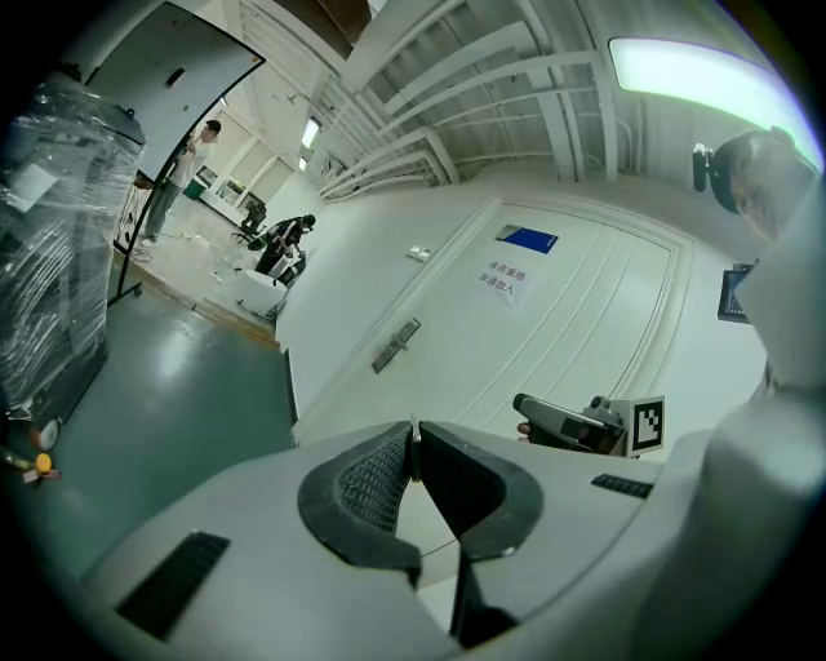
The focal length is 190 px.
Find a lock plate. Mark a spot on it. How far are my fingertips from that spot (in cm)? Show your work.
Where the fingertips would meet: at (425, 417), depth: about 11.0 cm
Lock plate: at (396, 346), depth: about 97.1 cm
Ahead = object depth - fingertip depth = 97.1 - 11.0 = 86.1 cm
Right of the fingertips: about -8.6 cm
Down from the fingertips: about 4.1 cm
Straight-line distance = sqrt(ahead^2 + right^2 + down^2) = sqrt(86.1^2 + (-8.6)^2 + 4.1^2) = 86.6 cm
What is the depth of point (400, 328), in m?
1.018
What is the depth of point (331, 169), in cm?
317.8
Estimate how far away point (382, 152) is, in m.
1.611
